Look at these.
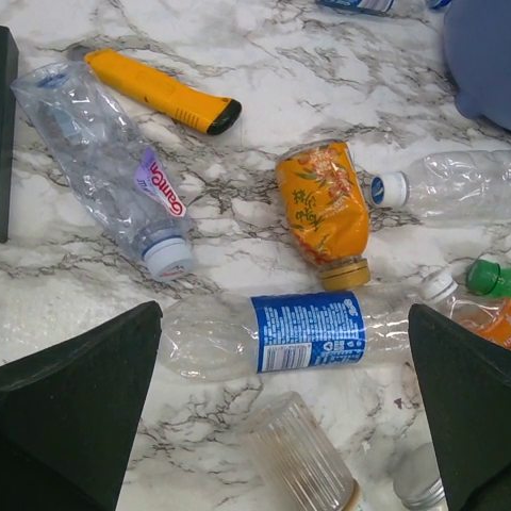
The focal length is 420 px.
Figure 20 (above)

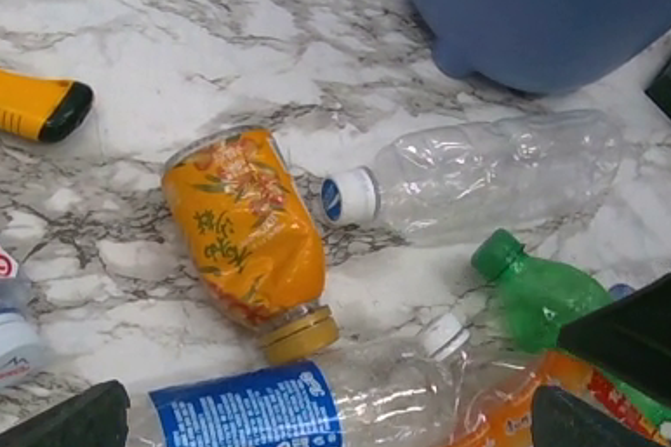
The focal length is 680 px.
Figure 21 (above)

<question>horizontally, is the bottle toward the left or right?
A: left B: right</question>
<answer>B</answer>
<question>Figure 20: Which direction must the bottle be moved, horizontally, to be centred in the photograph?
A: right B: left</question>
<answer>A</answer>
